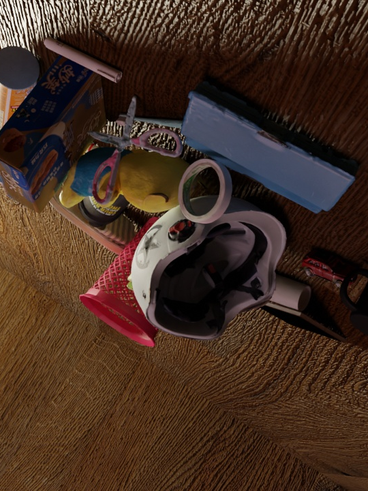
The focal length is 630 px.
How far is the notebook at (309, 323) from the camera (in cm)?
127.2
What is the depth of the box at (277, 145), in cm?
84.8
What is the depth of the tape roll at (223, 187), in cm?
90.7
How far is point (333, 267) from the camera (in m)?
0.992
